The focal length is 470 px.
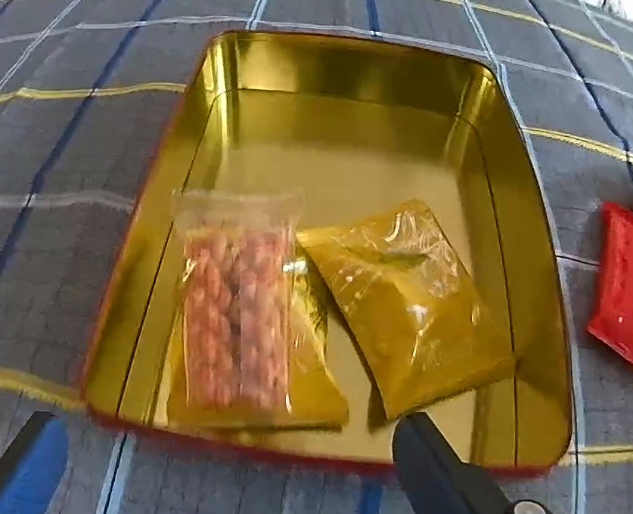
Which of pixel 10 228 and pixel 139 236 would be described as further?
pixel 10 228

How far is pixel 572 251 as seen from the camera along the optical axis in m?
0.250

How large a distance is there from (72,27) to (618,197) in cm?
48.2

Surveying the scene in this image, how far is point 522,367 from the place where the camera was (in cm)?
19.7

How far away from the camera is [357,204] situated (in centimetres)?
25.5

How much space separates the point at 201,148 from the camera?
0.862 ft

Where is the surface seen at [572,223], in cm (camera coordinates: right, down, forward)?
(16.3, -2.3, 26.2)

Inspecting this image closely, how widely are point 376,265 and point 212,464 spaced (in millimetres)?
108

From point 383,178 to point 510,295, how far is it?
0.098m

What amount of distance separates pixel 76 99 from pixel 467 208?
0.277 metres

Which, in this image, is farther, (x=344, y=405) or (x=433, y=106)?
(x=433, y=106)

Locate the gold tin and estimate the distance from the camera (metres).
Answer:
(527,247), 0.209 metres

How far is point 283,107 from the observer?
0.293 metres

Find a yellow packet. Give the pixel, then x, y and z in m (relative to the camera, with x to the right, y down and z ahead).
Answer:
[414,308], at (0.040, 0.020, 0.187)

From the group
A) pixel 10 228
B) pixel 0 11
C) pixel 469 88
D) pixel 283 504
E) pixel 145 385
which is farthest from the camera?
pixel 0 11

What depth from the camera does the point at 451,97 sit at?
0.950ft

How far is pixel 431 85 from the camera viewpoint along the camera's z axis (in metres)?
0.284

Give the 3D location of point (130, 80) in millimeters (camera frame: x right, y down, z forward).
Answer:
(-132, -134, 308)

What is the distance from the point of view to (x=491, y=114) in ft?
0.869
